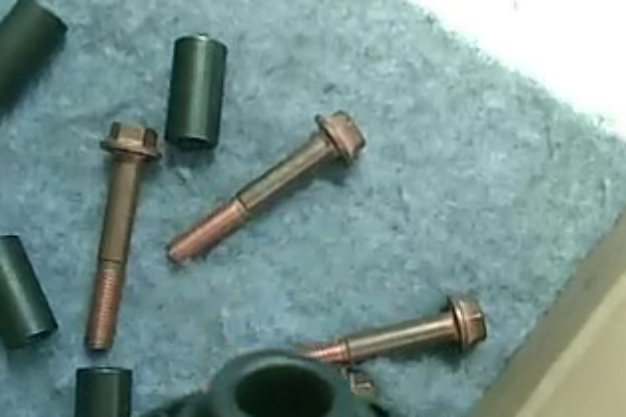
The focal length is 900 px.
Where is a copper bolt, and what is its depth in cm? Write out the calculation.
Pixel: (337, 140)
Edges: (191, 225), (355, 126)
Span in the image = √((355 - 191)² + (225 - 126)²) = 192 px
Actual span ≈ 6.3 cm
Depth = focal length · actual span / span in the image = 900 · 6.3 / 192 = 29.5 cm
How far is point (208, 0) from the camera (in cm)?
31.1
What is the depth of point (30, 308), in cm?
28.7
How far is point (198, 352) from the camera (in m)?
0.301
